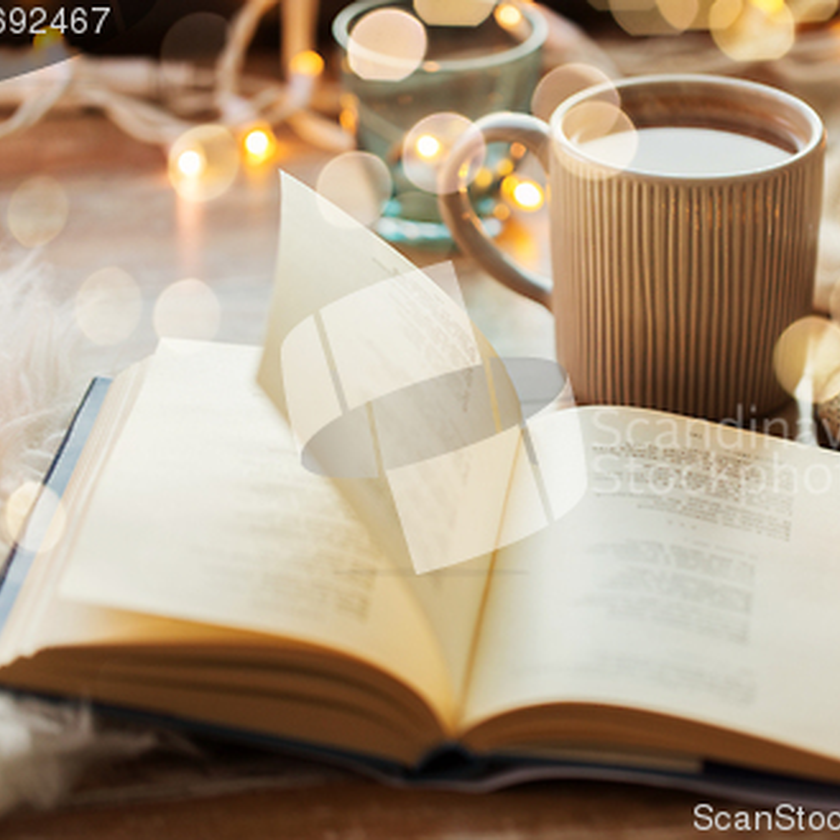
Tell me the width of the ceramic mug in the real world. -> 11.0 centimeters.
